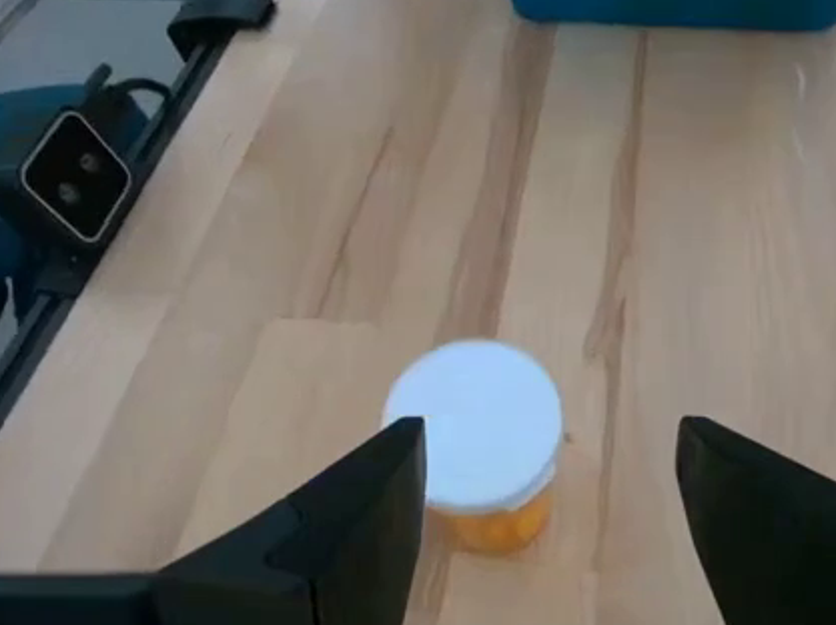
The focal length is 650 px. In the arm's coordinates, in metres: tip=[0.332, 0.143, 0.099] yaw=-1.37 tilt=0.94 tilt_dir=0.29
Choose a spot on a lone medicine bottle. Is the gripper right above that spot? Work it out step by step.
Lone medicine bottle: at (480, 443)
Spot straight below the gripper: (568, 583)
Offset right in the image ≈ -0.019 m
Offset up in the image ≈ 0.018 m
Image right, in the arm's axes = (cos(yaw), sin(yaw)) = (cos(-1.37), sin(-1.37)) = (0.199, -0.980)
Image up, in the arm's axes = (-sin(yaw), cos(yaw)) = (0.980, 0.199)
Move = offset right × image right + offset up × image up = -0.019 × (0.199, -0.980) + 0.018 × (0.980, 0.199) = (0.014, 0.022) m
Goal = tip + move = (0.332, 0.143) + (0.014, 0.022) = (0.346, 0.165) m
Length of the move = √(0.014² + 0.022²) = 0.026 m
Lined up (within 0.02 m)? 0.026 ≥ 0.02, so no
